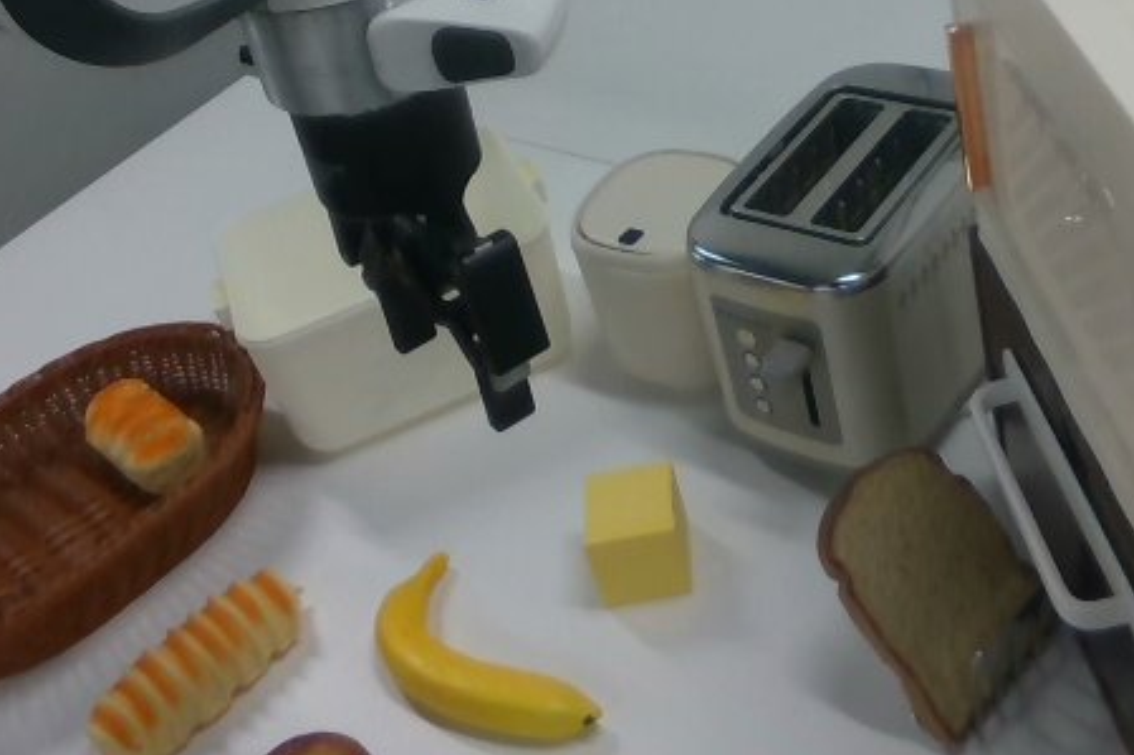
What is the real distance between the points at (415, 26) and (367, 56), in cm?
2.3
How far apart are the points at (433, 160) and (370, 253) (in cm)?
8.9
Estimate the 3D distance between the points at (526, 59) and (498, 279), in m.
0.10
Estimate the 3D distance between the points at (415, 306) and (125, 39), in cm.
26.4
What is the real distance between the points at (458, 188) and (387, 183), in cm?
3.3
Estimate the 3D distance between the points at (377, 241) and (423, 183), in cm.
6.1
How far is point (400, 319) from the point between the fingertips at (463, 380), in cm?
4.8
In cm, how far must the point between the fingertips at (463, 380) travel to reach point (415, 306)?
4.8
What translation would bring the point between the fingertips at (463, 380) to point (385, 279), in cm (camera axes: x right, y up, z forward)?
-3.8, 4.8, 0.4
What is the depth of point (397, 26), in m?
0.60
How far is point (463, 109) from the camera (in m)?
0.66
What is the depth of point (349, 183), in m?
0.64
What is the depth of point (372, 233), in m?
0.69
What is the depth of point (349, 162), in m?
0.64
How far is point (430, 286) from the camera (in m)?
0.67
